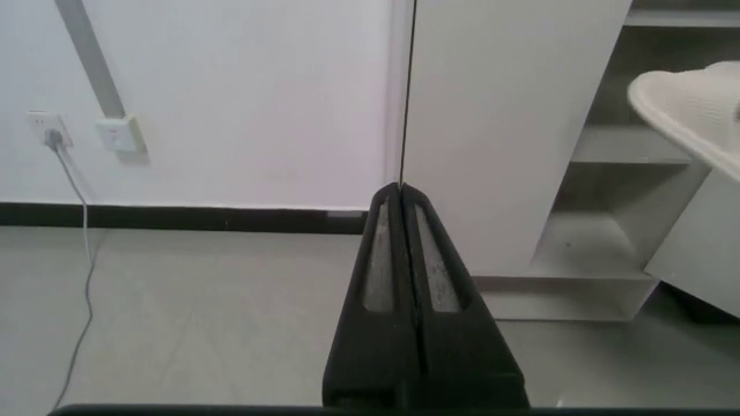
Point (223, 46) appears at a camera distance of 31 in.
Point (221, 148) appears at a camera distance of 36 in.
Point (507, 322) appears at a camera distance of 34 in.
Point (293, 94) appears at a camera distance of 33 in.
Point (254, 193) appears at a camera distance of 38 in.
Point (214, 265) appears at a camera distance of 37 in.
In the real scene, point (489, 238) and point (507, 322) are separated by 11 in, point to point.
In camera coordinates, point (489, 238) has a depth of 27 in.
